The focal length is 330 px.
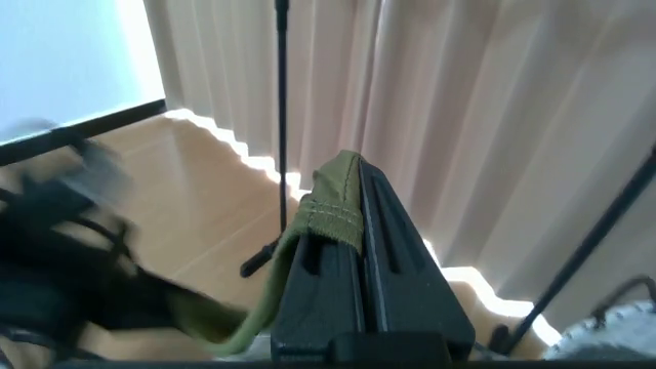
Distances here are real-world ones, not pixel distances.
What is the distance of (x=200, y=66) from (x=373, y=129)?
803mm

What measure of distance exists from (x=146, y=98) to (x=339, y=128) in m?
1.328

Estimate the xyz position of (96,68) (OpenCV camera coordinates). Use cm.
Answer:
(-111.3, -57.5, 158.8)

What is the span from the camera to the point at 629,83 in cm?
65.6

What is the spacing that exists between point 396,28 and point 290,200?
757 mm

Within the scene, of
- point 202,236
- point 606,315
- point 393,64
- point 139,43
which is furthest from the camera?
point 139,43

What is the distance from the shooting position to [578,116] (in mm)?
727

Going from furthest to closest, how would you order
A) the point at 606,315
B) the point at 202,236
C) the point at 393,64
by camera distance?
the point at 202,236 > the point at 393,64 > the point at 606,315

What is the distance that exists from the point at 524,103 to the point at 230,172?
1123 millimetres

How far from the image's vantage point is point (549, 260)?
3.092 feet

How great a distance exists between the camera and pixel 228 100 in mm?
1413

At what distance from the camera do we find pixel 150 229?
120.1 cm

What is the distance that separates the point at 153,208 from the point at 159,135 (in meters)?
0.542

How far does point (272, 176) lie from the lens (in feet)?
4.714

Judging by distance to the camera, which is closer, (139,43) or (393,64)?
(393,64)

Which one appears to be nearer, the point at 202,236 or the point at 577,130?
the point at 577,130

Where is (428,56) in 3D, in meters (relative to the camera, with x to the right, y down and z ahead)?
(0.261, -0.333, 0.850)

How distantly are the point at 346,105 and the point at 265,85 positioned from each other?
0.357m

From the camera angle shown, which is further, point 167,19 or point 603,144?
point 167,19

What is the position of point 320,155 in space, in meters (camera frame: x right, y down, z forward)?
(-0.024, -0.115, 1.223)

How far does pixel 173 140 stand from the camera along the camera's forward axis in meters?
1.635

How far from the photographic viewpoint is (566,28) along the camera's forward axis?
66.2 cm

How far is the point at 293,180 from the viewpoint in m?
1.401
